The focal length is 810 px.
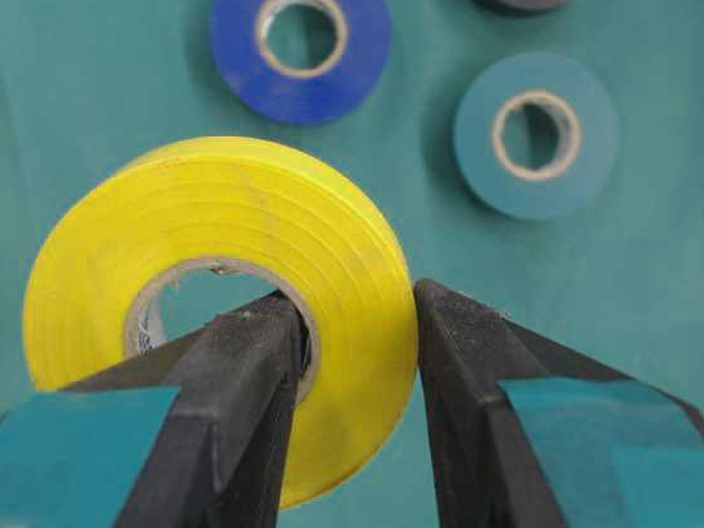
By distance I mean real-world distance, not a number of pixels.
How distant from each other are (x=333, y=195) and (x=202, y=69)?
9.30 inches

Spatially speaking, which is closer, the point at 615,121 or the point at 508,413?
the point at 508,413

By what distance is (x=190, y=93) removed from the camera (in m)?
0.354

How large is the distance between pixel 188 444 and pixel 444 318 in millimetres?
54

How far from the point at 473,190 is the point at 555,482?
280 millimetres

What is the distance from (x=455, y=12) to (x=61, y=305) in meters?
0.266

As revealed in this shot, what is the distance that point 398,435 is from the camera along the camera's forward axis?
1.220 feet

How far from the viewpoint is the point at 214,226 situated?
0.454 ft

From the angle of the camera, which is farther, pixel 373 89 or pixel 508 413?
pixel 373 89

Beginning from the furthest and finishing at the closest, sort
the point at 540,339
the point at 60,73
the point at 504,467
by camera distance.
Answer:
the point at 60,73 > the point at 540,339 > the point at 504,467

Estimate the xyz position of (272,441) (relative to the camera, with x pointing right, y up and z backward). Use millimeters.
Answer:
(-12, -27, -124)

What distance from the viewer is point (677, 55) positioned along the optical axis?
36.7 cm

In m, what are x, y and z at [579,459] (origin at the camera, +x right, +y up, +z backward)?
(0.022, -0.019, -0.079)

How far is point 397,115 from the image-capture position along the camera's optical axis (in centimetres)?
36.2

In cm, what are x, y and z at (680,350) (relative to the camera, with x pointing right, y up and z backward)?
(15.3, -4.0, -37.8)

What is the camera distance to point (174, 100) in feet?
1.161

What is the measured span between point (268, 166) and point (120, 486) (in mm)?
72

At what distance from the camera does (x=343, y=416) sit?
0.152m

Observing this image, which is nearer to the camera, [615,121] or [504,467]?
[504,467]

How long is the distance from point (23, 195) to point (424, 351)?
0.870 feet

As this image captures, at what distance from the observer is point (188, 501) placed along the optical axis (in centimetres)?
7.4

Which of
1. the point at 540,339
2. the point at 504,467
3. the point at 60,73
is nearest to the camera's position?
the point at 504,467

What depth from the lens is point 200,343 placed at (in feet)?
0.375
